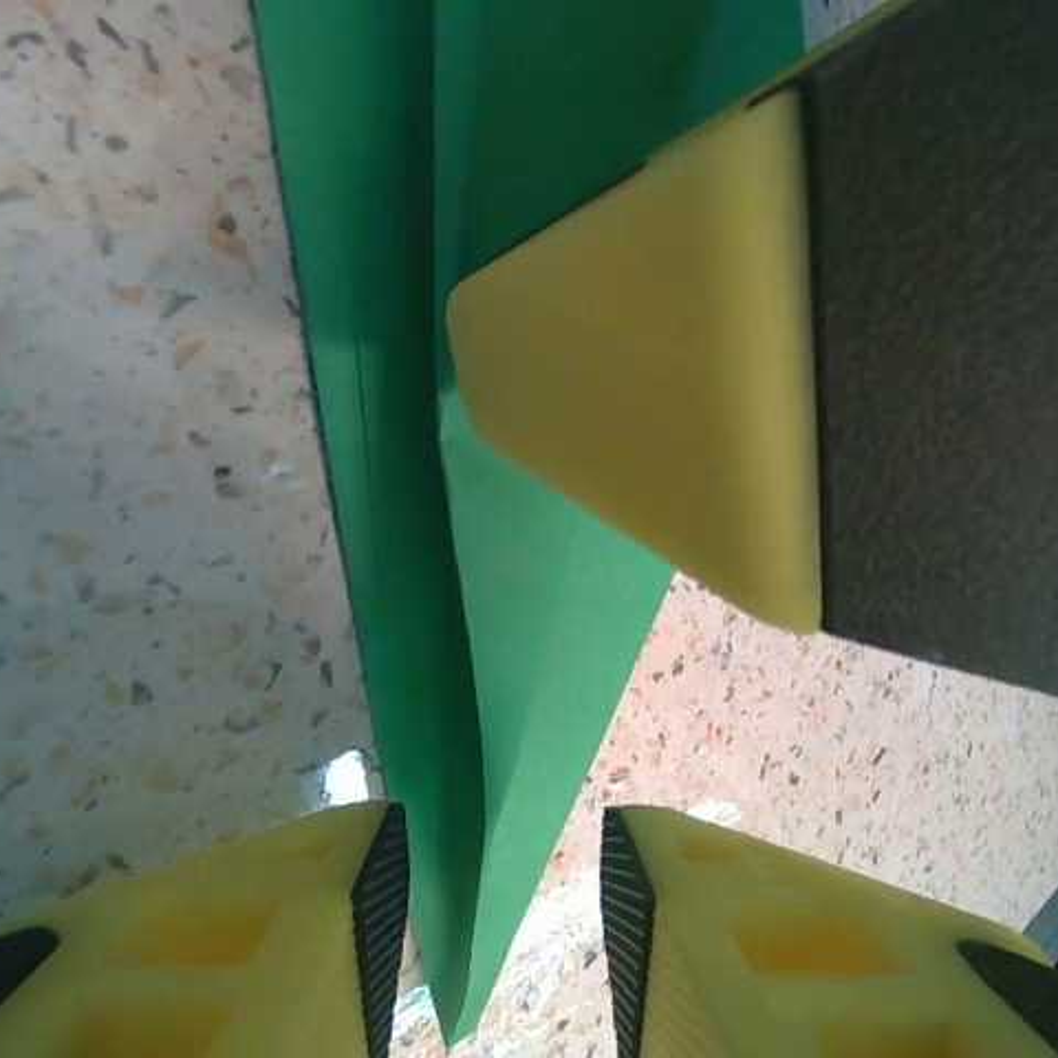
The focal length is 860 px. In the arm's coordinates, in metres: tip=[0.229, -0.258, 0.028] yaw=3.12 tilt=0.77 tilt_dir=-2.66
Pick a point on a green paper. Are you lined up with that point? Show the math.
Green paper: pixel (441, 126)
Spot straight below the gripper: (408, 785)
Gap right in the picture ≈ 0.004 m
Gap up in the picture ≈ 0.079 m
Picture right, in the arm's axes = (cos(yaw), sin(yaw)) = (cos(3.12), sin(3.12)) = (-1.000, 0.022)
Picture up, in the arm's axes = (-sin(yaw), cos(yaw)) = (-0.022, -1.000)
Move = gap right × picture right + gap up × picture up = 0.004 × (-1.000, 0.022) + 0.079 × (-0.022, -1.000) = (-0.006, -0.079) m
Target = tip + move = (0.229, -0.258) + (-0.006, -0.079) = (0.223, -0.337) m
Length of the move = √((-0.006)² + (-0.079)²) = 0.079 m
Lined up (within 0.02 m)? 0.079 ≥ 0.02, so no
